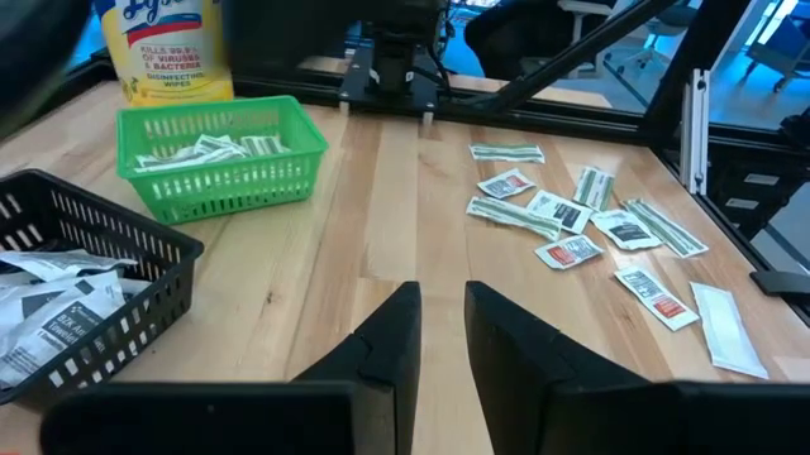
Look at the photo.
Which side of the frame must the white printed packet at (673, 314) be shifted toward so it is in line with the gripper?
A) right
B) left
B
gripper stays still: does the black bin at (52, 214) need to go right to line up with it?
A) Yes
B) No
A
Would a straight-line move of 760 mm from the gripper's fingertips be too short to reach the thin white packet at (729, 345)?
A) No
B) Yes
A
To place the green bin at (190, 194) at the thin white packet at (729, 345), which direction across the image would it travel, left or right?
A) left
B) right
B
